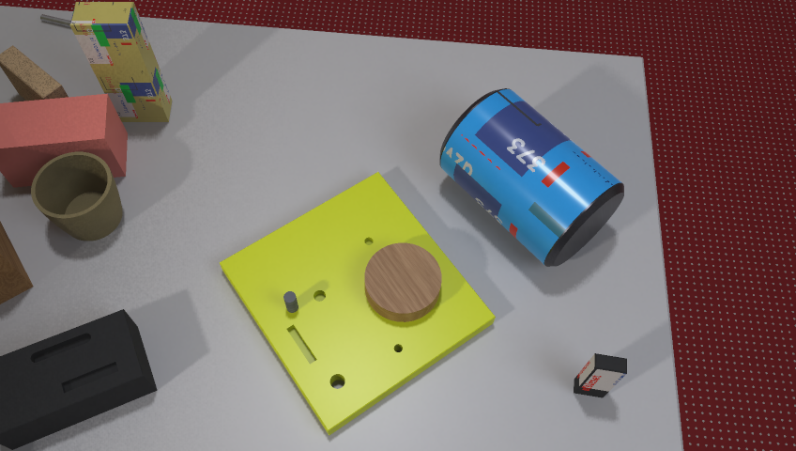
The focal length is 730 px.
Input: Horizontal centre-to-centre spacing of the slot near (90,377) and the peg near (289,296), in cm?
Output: 12.6 cm
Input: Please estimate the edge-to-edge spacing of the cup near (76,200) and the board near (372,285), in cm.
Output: 8.2 cm
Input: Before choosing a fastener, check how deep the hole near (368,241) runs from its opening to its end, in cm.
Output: 0.4 cm
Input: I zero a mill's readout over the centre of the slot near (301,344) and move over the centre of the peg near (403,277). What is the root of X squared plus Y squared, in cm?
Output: 7.7 cm
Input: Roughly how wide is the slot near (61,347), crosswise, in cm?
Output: 0.6 cm
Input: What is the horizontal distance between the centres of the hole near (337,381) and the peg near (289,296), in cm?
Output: 5.9 cm
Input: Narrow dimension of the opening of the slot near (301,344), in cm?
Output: 0.5 cm
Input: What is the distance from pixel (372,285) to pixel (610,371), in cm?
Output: 15.5 cm
